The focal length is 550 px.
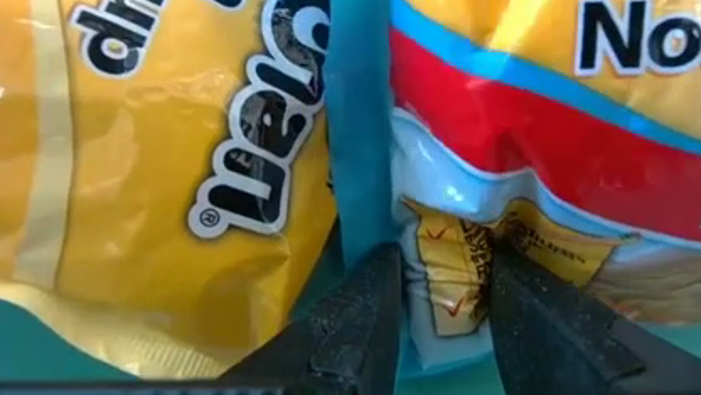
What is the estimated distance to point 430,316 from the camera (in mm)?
97

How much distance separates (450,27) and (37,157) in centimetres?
6.4

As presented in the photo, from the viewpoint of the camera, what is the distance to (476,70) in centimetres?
7.1

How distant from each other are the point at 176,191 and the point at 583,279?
6.9cm

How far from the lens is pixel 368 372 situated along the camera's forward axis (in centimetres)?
6.6

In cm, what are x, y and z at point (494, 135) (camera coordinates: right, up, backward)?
(2.0, 0.9, -7.4)

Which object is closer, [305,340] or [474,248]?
[305,340]

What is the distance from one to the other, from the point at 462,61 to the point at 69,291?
0.071m

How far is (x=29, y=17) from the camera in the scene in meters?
0.082

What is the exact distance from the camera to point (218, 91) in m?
0.084

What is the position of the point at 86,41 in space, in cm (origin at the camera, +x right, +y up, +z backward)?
(-3.9, 2.3, -8.2)

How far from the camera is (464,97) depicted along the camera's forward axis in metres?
0.073

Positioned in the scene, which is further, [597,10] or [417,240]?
[417,240]

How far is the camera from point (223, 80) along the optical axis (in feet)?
0.276

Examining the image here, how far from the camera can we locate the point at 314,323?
0.073m

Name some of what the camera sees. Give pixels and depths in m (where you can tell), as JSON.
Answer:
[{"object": "yellow chicken packet", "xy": [118, 117], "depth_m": 0.084}, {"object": "red band", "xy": [609, 164]}]

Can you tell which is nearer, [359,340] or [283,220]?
[359,340]
